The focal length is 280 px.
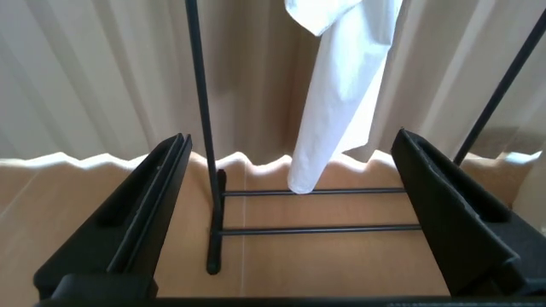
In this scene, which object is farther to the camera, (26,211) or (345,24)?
(26,211)

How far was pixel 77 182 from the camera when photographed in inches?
43.55

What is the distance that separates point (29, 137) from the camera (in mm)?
1058

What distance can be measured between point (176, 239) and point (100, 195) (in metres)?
0.383

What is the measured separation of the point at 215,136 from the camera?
108.9cm

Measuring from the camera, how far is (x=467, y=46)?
0.851 m

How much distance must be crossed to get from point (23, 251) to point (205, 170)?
24.88 inches

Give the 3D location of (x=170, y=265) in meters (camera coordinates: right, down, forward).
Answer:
(-0.306, 0.343, 0.847)

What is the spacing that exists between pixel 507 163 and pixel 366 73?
1216 mm

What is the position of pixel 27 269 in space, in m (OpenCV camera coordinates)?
(-0.727, 0.351, 0.827)

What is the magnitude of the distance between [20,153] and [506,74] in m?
1.639

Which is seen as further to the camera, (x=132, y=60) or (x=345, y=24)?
(x=132, y=60)

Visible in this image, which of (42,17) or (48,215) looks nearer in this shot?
(42,17)

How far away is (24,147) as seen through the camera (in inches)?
42.98

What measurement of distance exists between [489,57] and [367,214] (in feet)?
2.169

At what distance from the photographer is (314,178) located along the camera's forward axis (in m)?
0.697

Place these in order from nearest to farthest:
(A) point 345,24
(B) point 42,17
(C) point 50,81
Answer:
(A) point 345,24 < (B) point 42,17 < (C) point 50,81

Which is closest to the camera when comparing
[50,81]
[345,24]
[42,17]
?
[345,24]

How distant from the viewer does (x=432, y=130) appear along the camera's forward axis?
1113 mm

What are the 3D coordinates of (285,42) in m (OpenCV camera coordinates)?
(0.042, -0.327, 0.826)

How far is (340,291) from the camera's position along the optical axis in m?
0.798

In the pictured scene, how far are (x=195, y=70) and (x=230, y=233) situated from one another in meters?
0.538

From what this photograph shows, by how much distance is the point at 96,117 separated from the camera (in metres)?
1.017
